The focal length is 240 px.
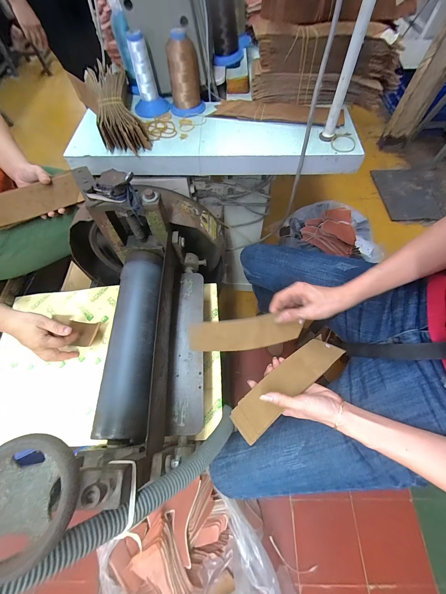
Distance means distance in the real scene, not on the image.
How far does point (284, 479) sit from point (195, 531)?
17.22 inches

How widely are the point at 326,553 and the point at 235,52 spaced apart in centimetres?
136.6

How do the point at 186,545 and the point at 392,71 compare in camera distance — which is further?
the point at 186,545

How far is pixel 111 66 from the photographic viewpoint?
516 millimetres

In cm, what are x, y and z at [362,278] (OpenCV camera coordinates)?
(22.8, -3.1, 39.3)

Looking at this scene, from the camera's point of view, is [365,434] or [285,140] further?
[285,140]

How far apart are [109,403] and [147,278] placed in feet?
0.66

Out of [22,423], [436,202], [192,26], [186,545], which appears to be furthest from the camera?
[436,202]

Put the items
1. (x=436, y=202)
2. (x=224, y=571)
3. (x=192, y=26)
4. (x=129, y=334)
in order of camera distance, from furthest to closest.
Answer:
(x=436, y=202) > (x=224, y=571) > (x=192, y=26) > (x=129, y=334)

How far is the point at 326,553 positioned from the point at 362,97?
1206mm

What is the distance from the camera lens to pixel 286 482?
386mm

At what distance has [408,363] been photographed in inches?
14.45

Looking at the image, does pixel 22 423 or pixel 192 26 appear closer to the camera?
pixel 192 26

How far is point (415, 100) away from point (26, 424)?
2177 millimetres

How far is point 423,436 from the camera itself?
314mm

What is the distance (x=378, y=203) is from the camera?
1394 millimetres

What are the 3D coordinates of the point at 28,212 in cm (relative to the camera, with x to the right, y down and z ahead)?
(-41.7, -18.1, 51.5)

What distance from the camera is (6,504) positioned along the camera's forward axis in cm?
17.6

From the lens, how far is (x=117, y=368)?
1.173 ft

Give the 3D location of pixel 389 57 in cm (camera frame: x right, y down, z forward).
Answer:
(29.1, -42.0, 42.0)

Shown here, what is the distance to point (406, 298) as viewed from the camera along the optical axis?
40.9cm

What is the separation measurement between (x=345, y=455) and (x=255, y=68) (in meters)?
0.68

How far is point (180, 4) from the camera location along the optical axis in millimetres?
437
